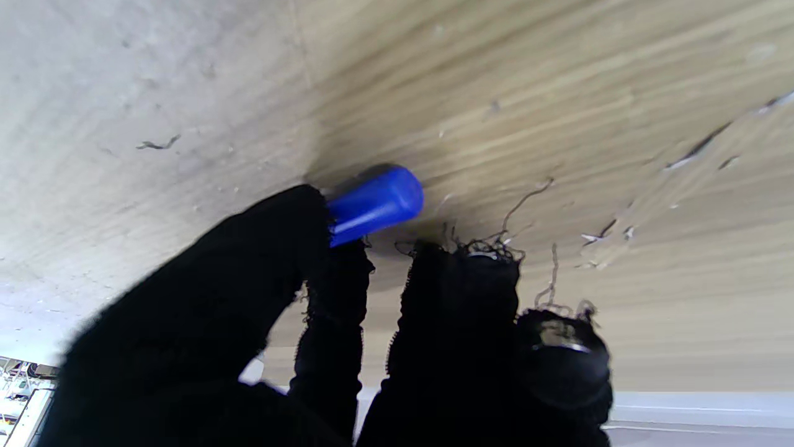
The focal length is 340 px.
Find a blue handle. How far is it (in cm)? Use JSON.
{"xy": [384, 202], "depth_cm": 9.3}
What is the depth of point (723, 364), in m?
0.242
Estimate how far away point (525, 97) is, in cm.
7.3
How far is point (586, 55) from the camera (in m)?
0.064
